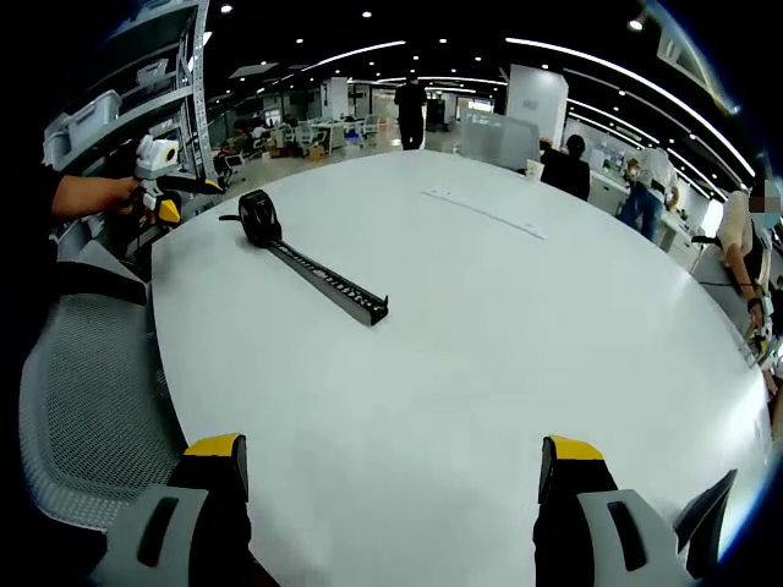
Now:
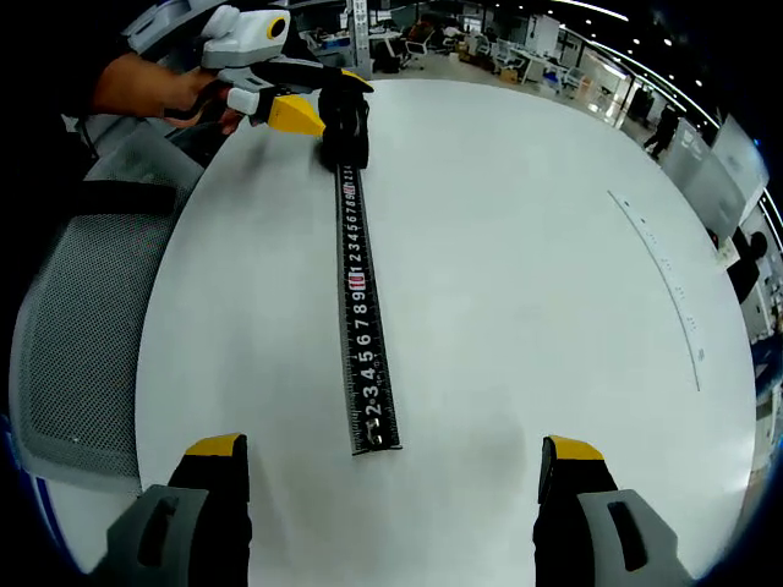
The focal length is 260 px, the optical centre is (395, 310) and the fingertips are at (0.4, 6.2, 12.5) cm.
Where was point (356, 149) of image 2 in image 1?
[275, 233]
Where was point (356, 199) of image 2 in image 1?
[303, 260]
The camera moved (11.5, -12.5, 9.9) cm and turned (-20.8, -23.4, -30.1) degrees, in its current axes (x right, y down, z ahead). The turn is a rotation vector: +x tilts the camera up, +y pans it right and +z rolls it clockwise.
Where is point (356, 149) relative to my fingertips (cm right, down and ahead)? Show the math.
Match in image 1: (275, 233)
Lens distortion: significant, but it mostly cancels in the depth
Corrected for the turn = (275, 233) rotated by (20.8, 23.4, 30.1) degrees = (461, 93)
Shift in x = 461 - 356 = 105 px
Pixels from centre = 461 - 395 = 66 px
Depth = (focal length * move right - pixels from centre * move ahead) / shift = (260 * 11.5 - 66 * 9.9) / 105 = (2990 - 653.4) / 105 = 2336.6 / 105 = 22.3 cm
Right of the camera ~ -3.9 cm
Down from the camera ~ -16.2 cm
Offset = (right, down, depth) - fingertips = (-3.9, -16.2, 22.3) - (0.4, 6.2, 12.5) = (-4.3, -22.4, 9.8) cm
Is that point where the fingertips would close? no
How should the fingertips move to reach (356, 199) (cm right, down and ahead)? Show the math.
Match in image 1: (303, 260)
Lens distortion: small
Corrected for the turn = (303, 260) rotated by (20.8, 23.4, 30.1) degrees = (472, 139)
Shift in x = 472 - 356 = 116 px
Pixels from centre = 472 - 395 = 77 px
Depth = (focal length * move right - pixels from centre * move ahead) / shift = (260 * 11.5 - 77 * 9.9) / 116 = (2990 - 762.3) / 116 = 2227.7 / 116 = 19.2 cm
Right of the camera ~ -3.1 cm
Down from the camera ~ -8.9 cm
Offset = (right, down, depth) - fingertips = (-3.1, -8.9, 19.2) - (0.4, 6.2, 12.5) = (-3.5, -15.1, 6.7) cm
Is that point where the fingertips would close? no
